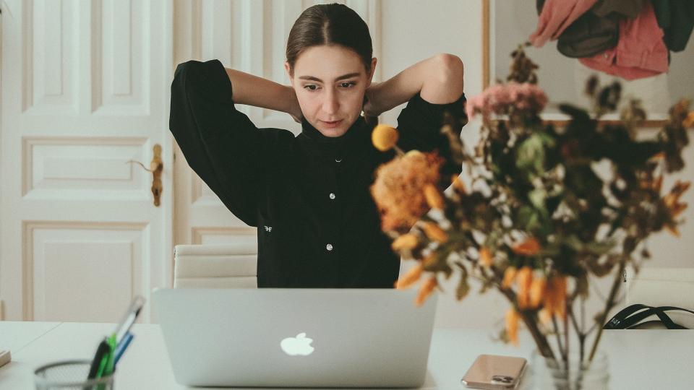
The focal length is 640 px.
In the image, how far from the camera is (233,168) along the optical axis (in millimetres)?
1491

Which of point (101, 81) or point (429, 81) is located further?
point (101, 81)

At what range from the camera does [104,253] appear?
263 cm

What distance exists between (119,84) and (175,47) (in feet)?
0.90

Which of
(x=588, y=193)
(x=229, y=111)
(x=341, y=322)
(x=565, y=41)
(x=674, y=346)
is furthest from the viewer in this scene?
(x=565, y=41)

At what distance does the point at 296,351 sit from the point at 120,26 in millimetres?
2097

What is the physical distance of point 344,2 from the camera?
2557mm

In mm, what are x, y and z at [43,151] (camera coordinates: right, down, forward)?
(-1250, -180, 2643)

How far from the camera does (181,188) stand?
8.57ft

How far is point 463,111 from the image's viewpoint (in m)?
1.45

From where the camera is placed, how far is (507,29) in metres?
2.52

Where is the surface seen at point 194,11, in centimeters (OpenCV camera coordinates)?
(-62, -74, 258)

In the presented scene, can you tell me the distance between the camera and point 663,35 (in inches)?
99.0

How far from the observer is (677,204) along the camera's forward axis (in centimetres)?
60

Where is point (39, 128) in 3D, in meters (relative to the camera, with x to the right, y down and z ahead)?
(-1.26, -0.27, 2.63)

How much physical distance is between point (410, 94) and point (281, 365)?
805mm

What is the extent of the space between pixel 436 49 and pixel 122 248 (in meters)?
1.51

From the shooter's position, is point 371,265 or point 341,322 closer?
point 341,322

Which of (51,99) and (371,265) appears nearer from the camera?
(371,265)

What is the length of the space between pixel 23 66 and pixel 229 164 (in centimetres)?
162

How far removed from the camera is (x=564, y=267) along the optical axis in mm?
549

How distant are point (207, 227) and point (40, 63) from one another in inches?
37.8

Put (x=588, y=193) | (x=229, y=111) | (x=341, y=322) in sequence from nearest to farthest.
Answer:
(x=588, y=193), (x=341, y=322), (x=229, y=111)
